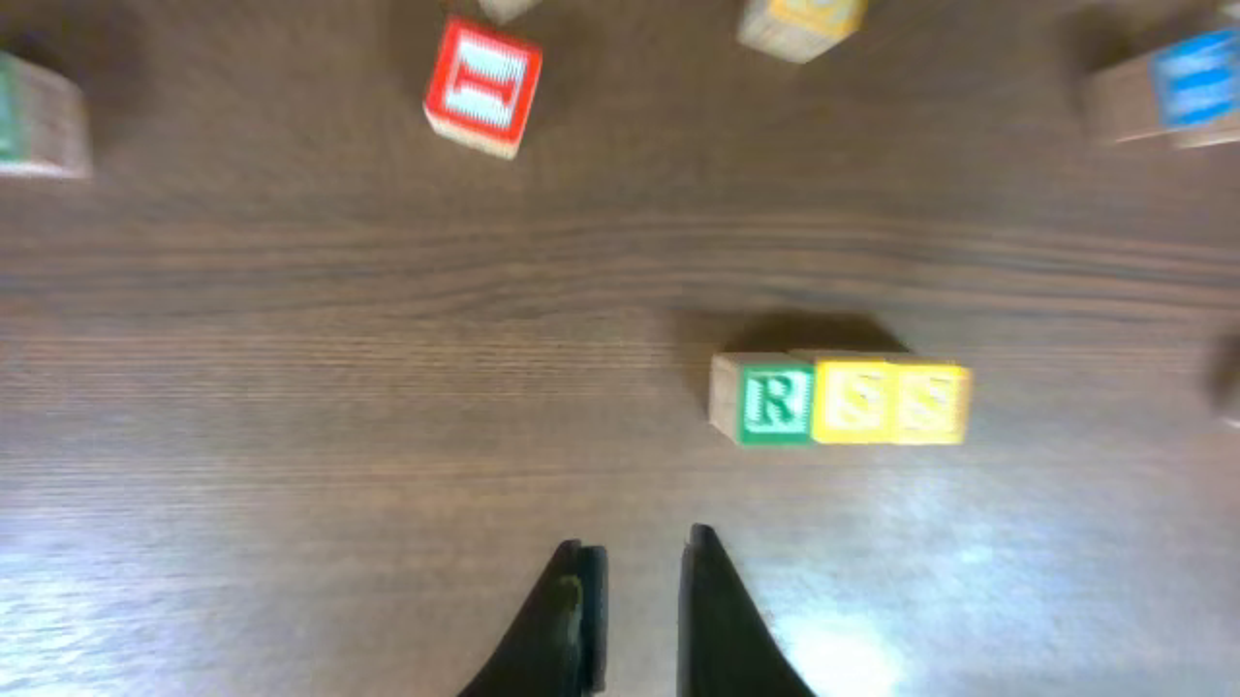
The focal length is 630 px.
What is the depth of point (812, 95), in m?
0.246
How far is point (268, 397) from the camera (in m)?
0.230
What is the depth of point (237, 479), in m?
0.232
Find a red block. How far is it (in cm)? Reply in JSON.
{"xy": [485, 84], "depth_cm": 19.8}
